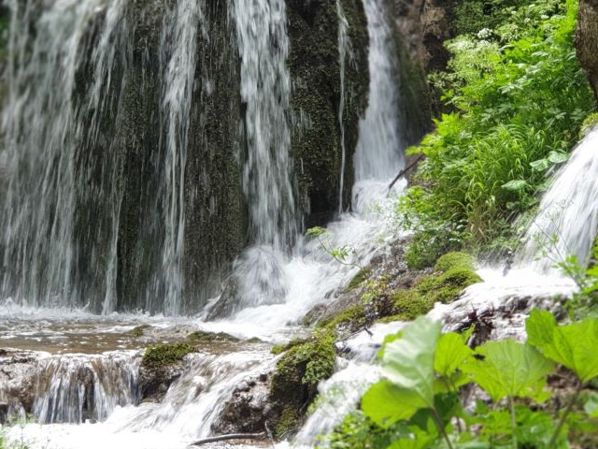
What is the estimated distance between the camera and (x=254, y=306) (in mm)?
9850

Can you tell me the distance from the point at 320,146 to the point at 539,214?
4391 mm

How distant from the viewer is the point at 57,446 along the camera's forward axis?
6290 mm

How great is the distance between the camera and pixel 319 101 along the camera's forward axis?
1116cm

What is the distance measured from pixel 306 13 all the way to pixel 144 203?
2702 mm

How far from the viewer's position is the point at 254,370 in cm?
660

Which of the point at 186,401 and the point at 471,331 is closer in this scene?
the point at 471,331

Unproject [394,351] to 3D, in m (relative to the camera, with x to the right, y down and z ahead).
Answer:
(0.39, 0.51, 4.22)

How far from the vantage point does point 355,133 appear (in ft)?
37.2

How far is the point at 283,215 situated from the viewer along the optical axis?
426 inches

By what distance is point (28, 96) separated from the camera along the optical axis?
12.4 m

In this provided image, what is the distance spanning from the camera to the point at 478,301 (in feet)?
19.3

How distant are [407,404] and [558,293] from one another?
1.54 meters

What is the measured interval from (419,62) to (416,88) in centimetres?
29

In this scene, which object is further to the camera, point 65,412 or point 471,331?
point 65,412

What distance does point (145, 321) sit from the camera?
33.4 feet

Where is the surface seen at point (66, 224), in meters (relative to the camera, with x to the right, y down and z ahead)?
(-2.58, 0.00, 11.58)

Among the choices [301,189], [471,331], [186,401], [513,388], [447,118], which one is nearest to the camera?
[513,388]

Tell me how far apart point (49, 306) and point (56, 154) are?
1745 mm

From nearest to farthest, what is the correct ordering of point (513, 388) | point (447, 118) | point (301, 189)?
point (513, 388)
point (447, 118)
point (301, 189)

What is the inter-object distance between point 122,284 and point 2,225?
1.94 metres

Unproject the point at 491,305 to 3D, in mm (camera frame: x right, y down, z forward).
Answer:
(1037, 437, 5668)

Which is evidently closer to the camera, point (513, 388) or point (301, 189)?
point (513, 388)
